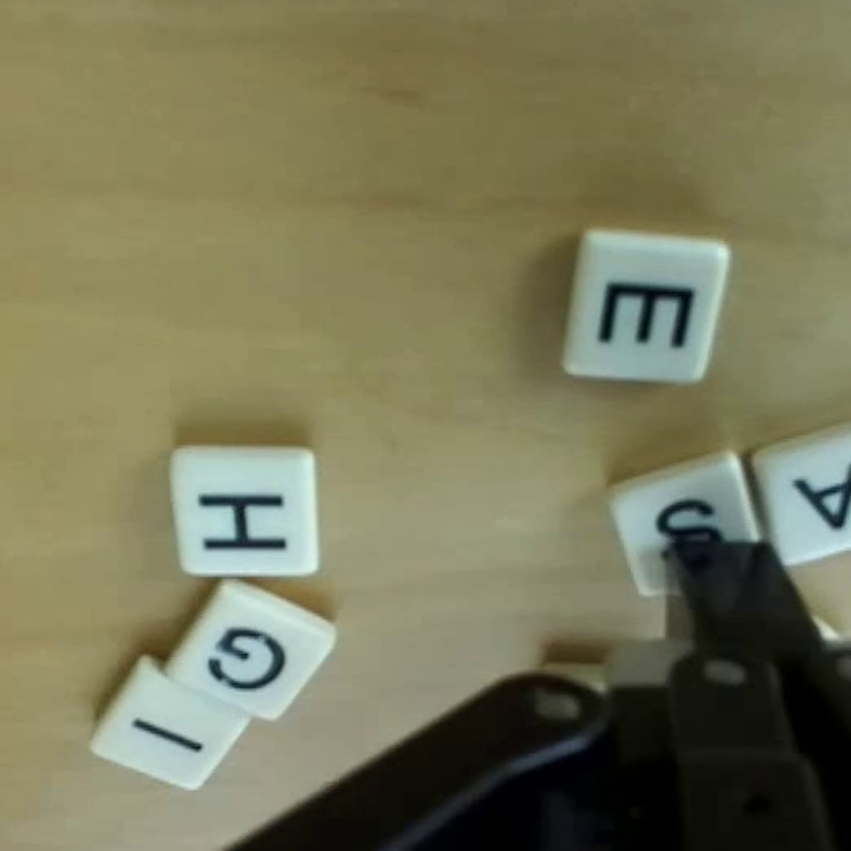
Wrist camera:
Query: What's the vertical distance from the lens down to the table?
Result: 14.1 centimeters
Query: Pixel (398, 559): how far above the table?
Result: 0.0 centimeters
